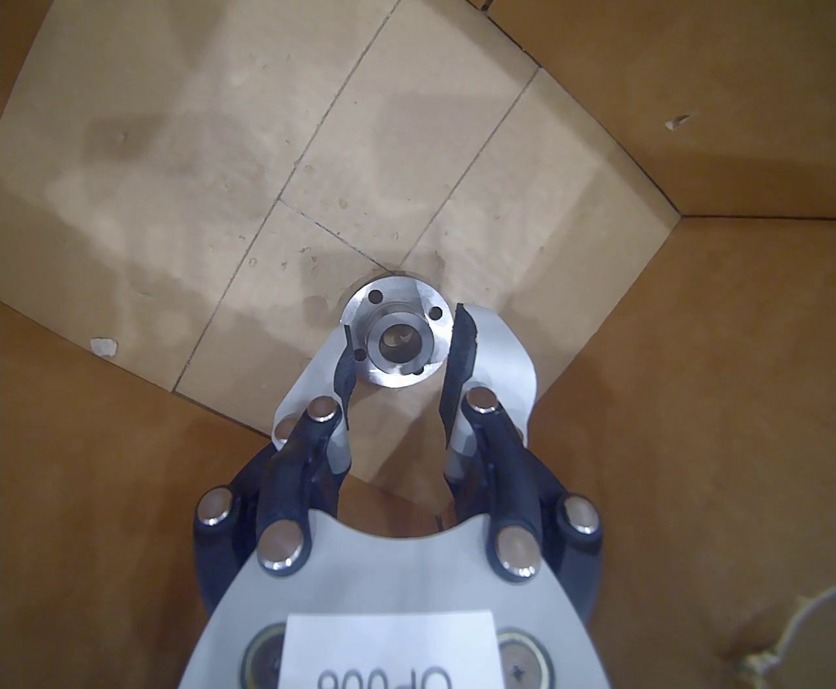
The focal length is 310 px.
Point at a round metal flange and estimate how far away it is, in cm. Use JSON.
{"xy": [398, 339], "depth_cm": 15.3}
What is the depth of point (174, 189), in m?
0.126
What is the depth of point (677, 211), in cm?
14.9
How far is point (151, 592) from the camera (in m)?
0.085
